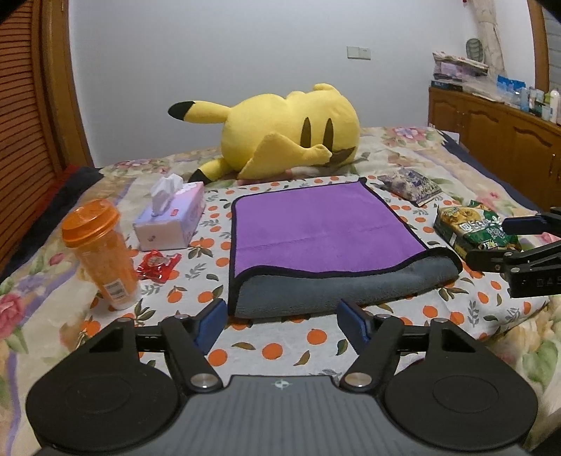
Input: How far into the scene is the spot at column 155, row 283, counting from the camera? Report lengths in metres. A rough figure will do. Leave out the unit.
Output: 0.34
Input: Camera-to-spot at column 238, row 89 range? Report lengths in metres. A rough figure will do. Leave out the unit.
Output: 1.43
Input: Is the spot at column 261, row 21 further back in the scene than the spot at column 234, row 346? (Y/N)
Output: Y
Input: How far off is the spot at column 441, row 310 from whoever took this picture? Report lengths in metres. A rough figure will do. Leave out the unit.
Output: 0.26
Input: Tell me the distance from the camera to the spot at column 135, row 212. Report lengths in metres. A rough figure will do. Leave out the unit.
Output: 0.56
Input: What's the length of the vector from the spot at column 441, row 310 to the spot at column 238, row 89? Report lengths in metres. A rough figure will do. Leave out the unit.
Output: 1.64
Input: Need depth of the spot at column 307, row 48 from the camera. Report lengths in metres. A rough figure will do. Leave out the unit.
Output: 1.31
